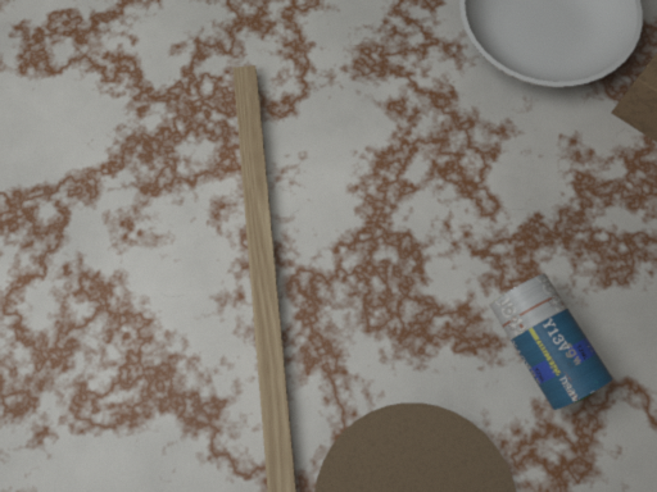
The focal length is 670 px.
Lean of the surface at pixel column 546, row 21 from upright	90 deg
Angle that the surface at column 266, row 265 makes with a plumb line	89 deg
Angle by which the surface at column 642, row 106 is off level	90 deg
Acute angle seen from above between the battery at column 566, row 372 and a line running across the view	62 deg
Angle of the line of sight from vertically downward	18 deg
